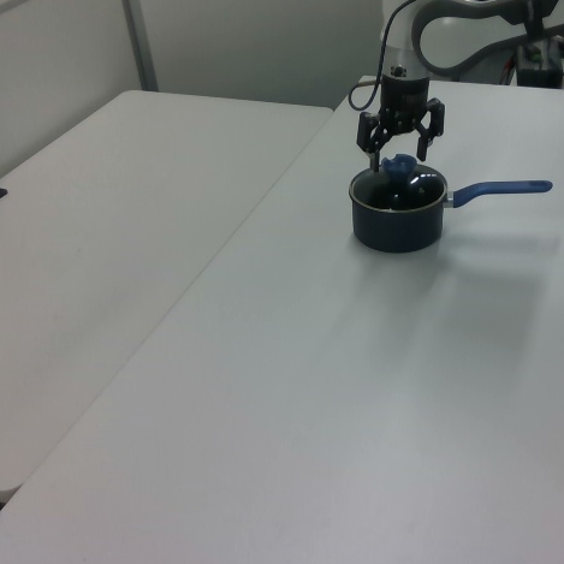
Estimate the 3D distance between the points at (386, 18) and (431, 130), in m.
0.225
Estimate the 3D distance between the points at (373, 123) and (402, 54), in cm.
12.3
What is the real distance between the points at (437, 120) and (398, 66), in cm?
14.9
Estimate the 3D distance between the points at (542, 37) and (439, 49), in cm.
12.9
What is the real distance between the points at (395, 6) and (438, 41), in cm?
12.9
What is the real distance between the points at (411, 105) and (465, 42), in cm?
20.3
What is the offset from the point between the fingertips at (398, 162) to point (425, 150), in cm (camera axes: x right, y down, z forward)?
4.4, -1.9, -0.8
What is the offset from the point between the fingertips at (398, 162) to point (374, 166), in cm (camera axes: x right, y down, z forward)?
-4.3, 1.0, -2.4
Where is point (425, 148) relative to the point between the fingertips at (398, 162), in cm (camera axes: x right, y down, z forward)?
4.3, -2.3, -1.2
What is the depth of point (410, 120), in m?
1.187
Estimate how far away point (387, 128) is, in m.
1.181
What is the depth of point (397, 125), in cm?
117.3
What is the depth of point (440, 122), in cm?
121.1
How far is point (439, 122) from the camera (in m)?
1.210
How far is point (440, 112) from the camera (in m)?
1.199
